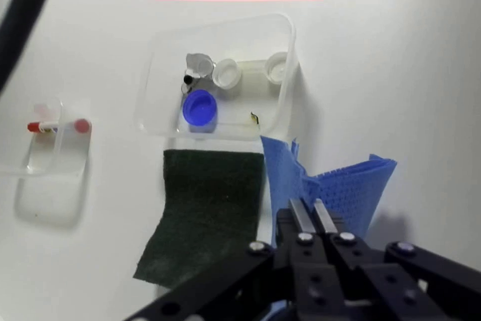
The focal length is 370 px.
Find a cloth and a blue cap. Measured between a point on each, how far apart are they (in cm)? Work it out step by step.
Cloth: at (209, 221), depth: about 37.3 cm
Blue cap: at (200, 104), depth: about 39.9 cm
Difference in the image plane: about 12.5 cm
Depth difference = 39.9 - 37.3 = 2.6 cm
Distance = sqrt(difference in the image plane^2 + depth difference^2) = sqrt(12.5^2 + 2.6^2) = 12.8 cm
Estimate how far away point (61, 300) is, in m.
0.486
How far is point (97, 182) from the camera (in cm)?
47.9
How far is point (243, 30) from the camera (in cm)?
39.3
